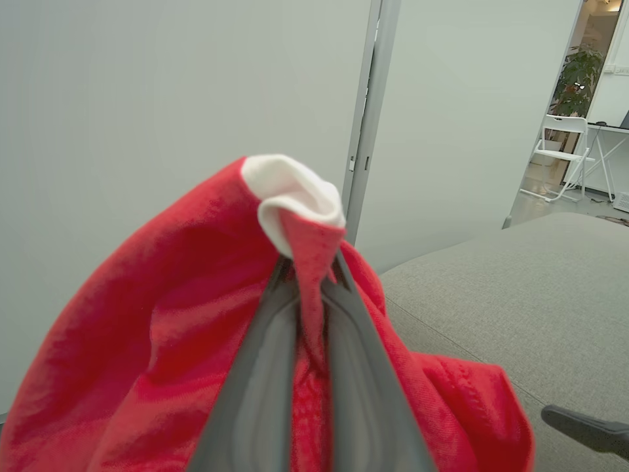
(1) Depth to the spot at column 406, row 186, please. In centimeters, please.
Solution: 94.0 centimeters
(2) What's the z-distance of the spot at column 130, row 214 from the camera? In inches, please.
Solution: 19.9 inches
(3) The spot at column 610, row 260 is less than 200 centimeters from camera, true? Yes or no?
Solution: Yes
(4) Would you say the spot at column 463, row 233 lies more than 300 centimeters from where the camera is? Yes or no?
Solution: No
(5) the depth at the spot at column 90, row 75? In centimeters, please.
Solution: 40.0 centimeters
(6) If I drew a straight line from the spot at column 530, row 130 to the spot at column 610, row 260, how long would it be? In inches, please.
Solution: 31.5 inches
